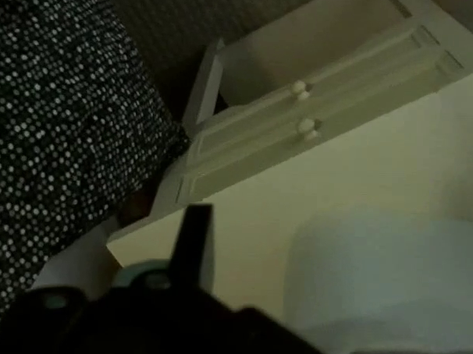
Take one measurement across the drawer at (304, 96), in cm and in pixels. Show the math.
Actual span: about 29.5 cm
Opposite edges: (188, 157), (427, 33)
Apparent span = sqrt((427 - 188)^2 + (157 - 33)^2) = 269 px
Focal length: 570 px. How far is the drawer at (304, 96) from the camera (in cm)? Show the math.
Depth = focal length * actual span / apparent span = 570 * 29.5 / 269 = 62.5 cm
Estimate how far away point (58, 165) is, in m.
0.51
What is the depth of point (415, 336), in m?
0.36
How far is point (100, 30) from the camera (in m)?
0.57
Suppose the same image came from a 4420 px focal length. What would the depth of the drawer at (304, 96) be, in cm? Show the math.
Depth = focal length * actual span / apparent span = 4420 * 29.5 / 269 = 484.7 cm
